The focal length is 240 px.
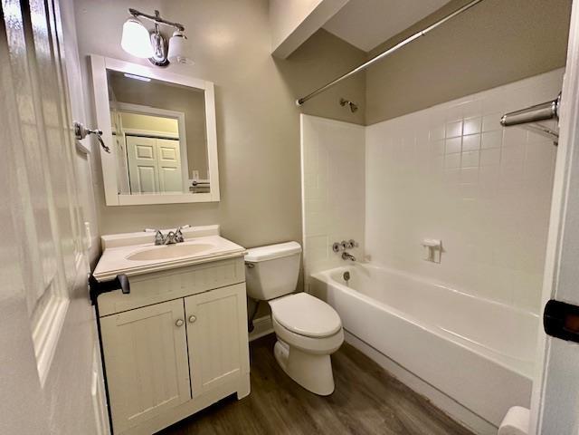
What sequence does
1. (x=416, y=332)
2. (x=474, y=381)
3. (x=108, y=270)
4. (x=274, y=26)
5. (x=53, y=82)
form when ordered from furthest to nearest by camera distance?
(x=274, y=26) > (x=416, y=332) > (x=474, y=381) > (x=108, y=270) > (x=53, y=82)

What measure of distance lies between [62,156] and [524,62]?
2.10 meters

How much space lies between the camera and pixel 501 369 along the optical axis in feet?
3.35

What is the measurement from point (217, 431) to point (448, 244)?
5.97 feet

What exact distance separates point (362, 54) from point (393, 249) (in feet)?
5.83

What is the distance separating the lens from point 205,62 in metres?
1.49

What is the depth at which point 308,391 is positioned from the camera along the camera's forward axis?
1.36 m

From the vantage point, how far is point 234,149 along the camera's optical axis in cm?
163

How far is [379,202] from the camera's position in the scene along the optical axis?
218 centimetres

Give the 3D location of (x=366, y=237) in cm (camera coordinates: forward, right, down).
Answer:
(233, 76, 20)

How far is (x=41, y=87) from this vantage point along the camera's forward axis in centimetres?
32

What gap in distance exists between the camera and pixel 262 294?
1.58m

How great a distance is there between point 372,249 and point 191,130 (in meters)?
1.83

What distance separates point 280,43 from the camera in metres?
1.61

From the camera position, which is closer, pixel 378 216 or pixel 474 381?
pixel 474 381

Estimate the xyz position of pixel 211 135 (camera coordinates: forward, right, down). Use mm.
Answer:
(1515, -499, -522)

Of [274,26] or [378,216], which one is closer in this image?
[274,26]

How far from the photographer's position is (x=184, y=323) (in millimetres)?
1105

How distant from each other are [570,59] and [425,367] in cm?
142

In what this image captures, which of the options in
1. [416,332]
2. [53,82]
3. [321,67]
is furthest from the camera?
[321,67]

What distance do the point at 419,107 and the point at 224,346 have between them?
2114 millimetres

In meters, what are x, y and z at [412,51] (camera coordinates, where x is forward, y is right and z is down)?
(1.83, 0.95, -1.28)

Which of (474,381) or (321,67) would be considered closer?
(474,381)
